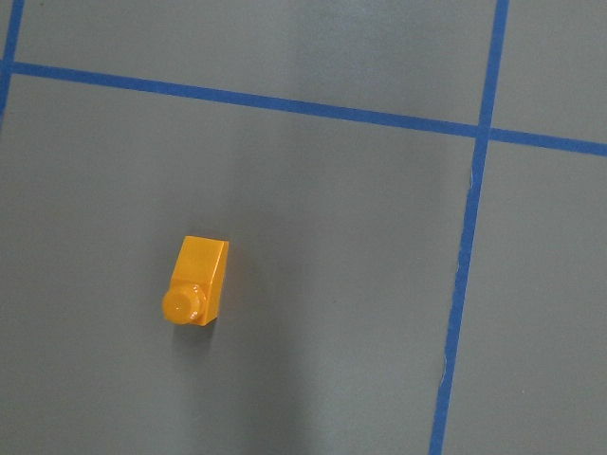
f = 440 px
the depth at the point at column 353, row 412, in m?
0.354 m
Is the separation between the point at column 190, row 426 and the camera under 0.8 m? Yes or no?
yes
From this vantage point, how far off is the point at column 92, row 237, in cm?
36.4 cm
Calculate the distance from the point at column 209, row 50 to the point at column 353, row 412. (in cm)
32.0 cm
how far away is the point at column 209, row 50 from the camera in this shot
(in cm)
36.6 cm
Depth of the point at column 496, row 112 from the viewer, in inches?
14.1 in
